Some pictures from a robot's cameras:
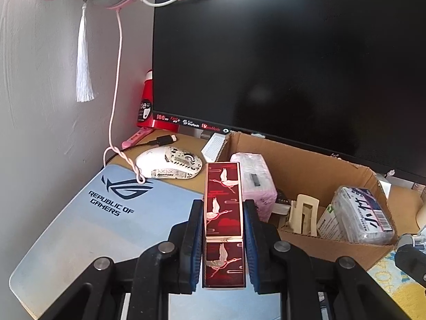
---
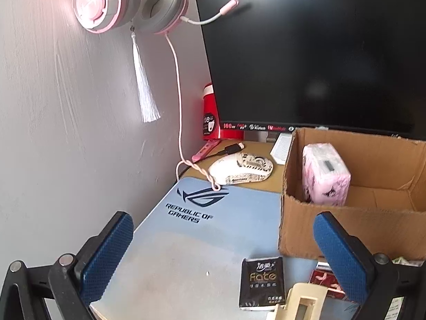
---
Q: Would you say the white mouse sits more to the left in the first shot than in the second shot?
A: Yes
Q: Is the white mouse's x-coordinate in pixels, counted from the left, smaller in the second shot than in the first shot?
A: No
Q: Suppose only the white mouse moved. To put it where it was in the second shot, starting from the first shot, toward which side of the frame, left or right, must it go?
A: Right
